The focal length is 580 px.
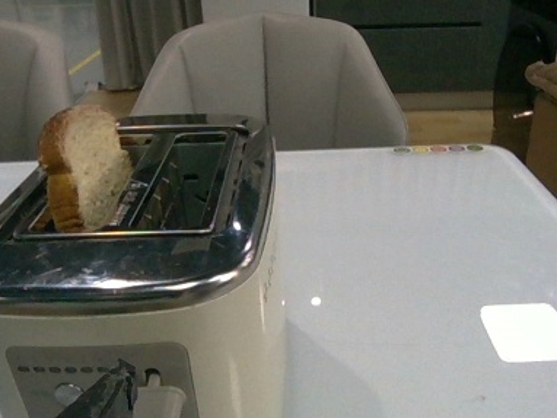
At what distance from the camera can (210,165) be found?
0.434 meters

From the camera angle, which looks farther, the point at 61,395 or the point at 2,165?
the point at 2,165

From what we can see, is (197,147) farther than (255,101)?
No

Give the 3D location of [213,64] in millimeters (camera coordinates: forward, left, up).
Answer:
(1030, 112, 250)

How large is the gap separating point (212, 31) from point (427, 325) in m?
0.710

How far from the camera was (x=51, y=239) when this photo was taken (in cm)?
28.7

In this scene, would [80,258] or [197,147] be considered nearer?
[80,258]

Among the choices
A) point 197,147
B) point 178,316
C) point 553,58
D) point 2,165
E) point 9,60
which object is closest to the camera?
point 178,316

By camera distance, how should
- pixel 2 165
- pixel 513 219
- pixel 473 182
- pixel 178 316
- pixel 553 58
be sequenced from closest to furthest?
pixel 178 316 → pixel 513 219 → pixel 473 182 → pixel 2 165 → pixel 553 58

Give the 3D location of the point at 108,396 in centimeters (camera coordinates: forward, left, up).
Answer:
(8.9, 2.6, -2.9)

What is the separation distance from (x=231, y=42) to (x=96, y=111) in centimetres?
68.7

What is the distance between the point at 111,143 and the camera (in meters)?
0.396

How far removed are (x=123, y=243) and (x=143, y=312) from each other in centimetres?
4.2

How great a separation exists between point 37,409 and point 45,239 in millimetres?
83

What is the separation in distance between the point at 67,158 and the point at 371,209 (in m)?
0.444

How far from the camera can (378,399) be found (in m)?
0.436

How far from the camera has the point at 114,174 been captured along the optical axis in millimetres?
388

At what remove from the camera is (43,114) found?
40.13 inches

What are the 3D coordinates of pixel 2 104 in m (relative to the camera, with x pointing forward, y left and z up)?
(1.058, 0.490, 0.186)

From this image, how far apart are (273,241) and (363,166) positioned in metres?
0.500

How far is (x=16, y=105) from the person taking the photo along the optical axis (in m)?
1.049

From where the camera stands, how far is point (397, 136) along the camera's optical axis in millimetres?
956

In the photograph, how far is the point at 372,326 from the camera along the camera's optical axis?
1.685ft
